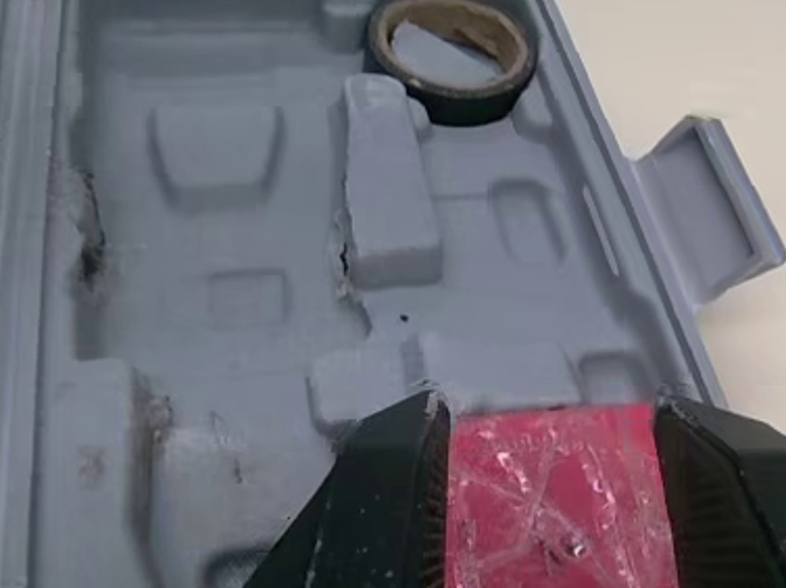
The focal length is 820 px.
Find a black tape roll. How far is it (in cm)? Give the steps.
Pixel: (459, 19)
Edge pixels: (372, 61), (534, 61)
Apparent span = 534 - 372 = 162 px
Physical span: about 4.0 cm
Distance from the camera = focal length * physical span / apparent span = 820 * 4.0 / 162 = 20.2 cm
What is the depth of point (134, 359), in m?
0.149
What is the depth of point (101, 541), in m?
0.123
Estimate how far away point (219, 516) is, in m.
0.135
